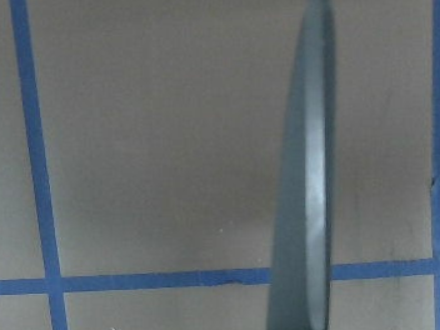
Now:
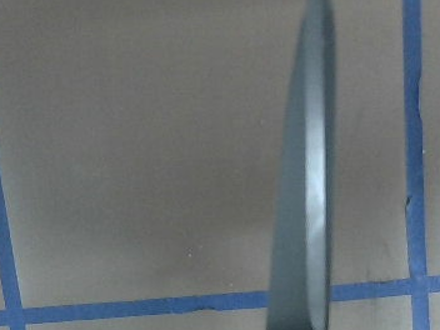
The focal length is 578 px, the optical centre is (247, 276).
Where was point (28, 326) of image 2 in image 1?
[66, 295]
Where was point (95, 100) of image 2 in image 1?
[135, 80]
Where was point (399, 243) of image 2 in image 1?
[423, 223]
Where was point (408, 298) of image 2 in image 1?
[430, 277]
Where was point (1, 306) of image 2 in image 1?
[41, 275]
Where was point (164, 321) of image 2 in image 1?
[194, 293]
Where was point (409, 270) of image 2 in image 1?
[432, 250]
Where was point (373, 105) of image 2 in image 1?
[401, 89]
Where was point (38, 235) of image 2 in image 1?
[77, 208]
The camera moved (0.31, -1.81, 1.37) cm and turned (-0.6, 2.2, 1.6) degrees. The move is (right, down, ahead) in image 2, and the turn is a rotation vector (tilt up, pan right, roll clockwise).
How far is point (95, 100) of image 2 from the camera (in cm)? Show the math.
Match in image 1: (135, 80)
Lens distortion: small
Without the rotation = (135, 80) rotated by (0.6, -2.2, -1.6) degrees = (106, 75)
Disparity in y = 75 - 100 = -25 px
Pixels from centre = 75 - 276 = -201 px
Depth = (focal length × move down - pixels from centre × move ahead) / disparity = (578 × (-1.81) - (-201) × 1.37) / (-25) = (-1046.18 - (-275.37)) / (-25) = -770.81 / (-25) = 30.8 cm
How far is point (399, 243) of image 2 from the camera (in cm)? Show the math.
Match in image 1: (423, 223)
Lens distortion: small
Without the rotation = (423, 223) rotated by (0.6, -2.2, -1.6) degrees = (398, 213)
Disparity in y = 213 - 243 = -30 px
Pixels from centre = 213 - 276 = -63 px
Depth = (focal length × move down - pixels from centre × move ahead) / disparity = (578 × (-1.81) - (-63) × 1.37) / (-30) = (-1046.18 - (-86.31)) / (-30) = -959.87 / (-30) = 32.0 cm
